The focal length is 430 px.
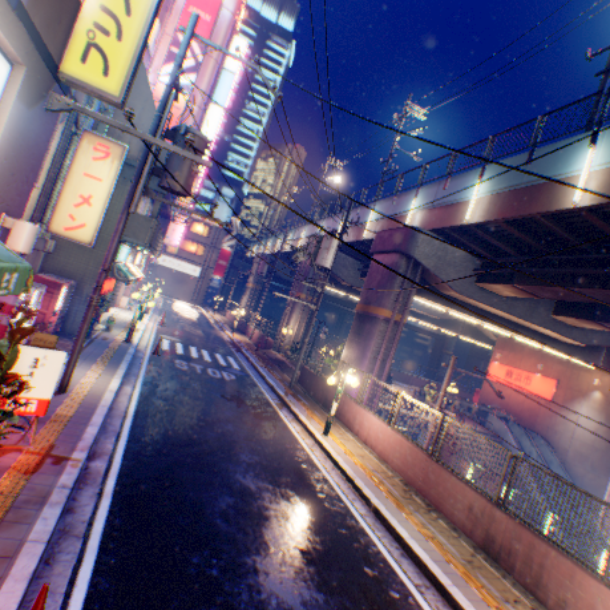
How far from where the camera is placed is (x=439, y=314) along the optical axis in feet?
121

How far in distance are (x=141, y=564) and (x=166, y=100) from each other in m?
10.0

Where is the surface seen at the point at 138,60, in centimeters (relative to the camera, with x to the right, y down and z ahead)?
(-242, -359, 634)

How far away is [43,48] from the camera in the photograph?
530cm

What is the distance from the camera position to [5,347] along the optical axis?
674 cm

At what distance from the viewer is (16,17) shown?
4.50 m

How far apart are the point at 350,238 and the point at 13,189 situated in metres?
24.5

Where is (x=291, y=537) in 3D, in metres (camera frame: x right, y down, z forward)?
(-0.22, 4.20, 7.74)

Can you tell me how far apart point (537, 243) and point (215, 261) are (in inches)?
2097

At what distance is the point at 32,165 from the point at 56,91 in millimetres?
1093

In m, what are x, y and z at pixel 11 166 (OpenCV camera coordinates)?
(-3.71, -1.76, 5.59)

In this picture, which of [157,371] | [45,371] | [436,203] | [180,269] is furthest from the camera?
[180,269]

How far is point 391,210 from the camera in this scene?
24346 mm

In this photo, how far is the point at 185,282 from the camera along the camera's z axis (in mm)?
63307

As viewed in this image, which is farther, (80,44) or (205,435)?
(205,435)

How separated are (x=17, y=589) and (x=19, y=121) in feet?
17.4

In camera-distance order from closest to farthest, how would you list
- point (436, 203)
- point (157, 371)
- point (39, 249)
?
point (39, 249) → point (157, 371) → point (436, 203)

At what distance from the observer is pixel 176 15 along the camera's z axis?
36.9 metres

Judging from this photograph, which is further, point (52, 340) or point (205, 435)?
point (205, 435)

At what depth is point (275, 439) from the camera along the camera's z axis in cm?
1304

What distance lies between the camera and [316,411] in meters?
17.7

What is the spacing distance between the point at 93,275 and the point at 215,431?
9.12 meters

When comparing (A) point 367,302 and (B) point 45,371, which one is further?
(A) point 367,302
